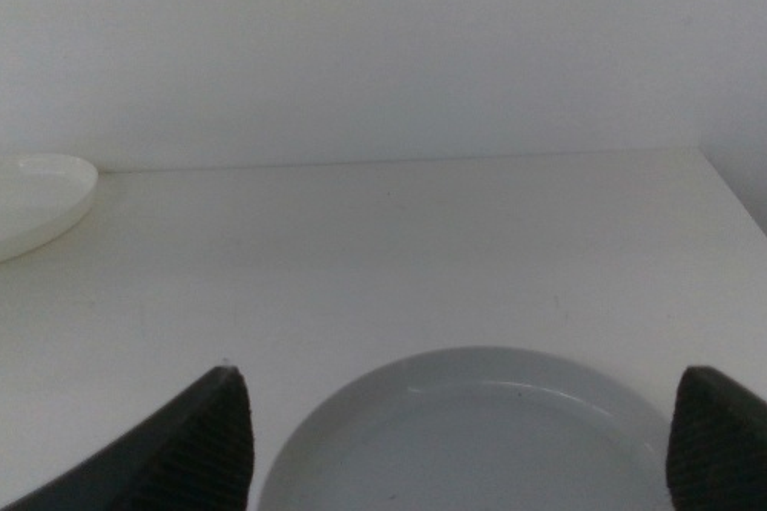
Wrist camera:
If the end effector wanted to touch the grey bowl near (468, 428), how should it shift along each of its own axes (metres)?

right by 0.015, down by 0.139 and forward by 0.189

